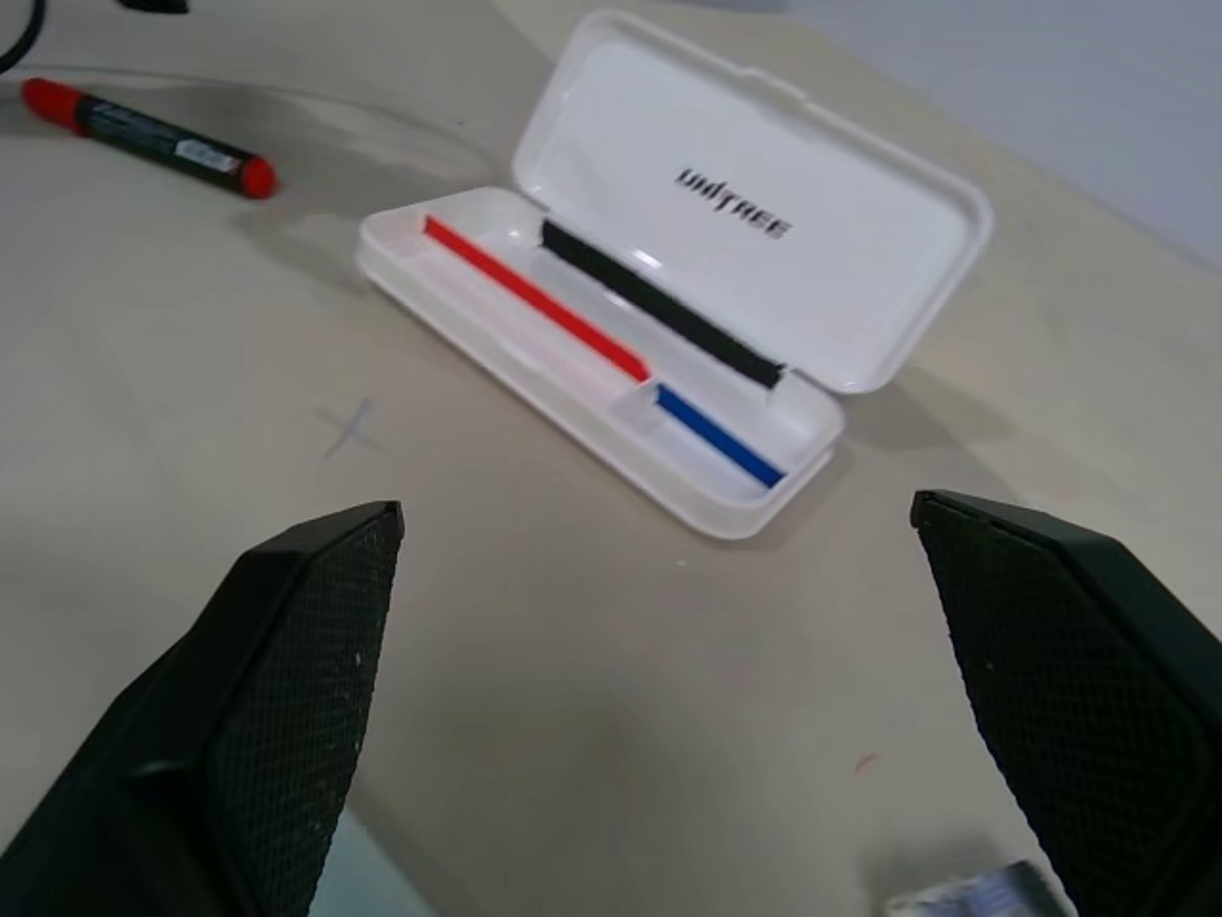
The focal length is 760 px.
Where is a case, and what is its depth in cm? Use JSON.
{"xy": [795, 237], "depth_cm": 28.4}
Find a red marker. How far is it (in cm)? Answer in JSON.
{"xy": [226, 167], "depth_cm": 30.7}
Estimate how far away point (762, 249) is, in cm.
29.1
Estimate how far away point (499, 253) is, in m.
0.326
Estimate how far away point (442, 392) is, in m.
0.261
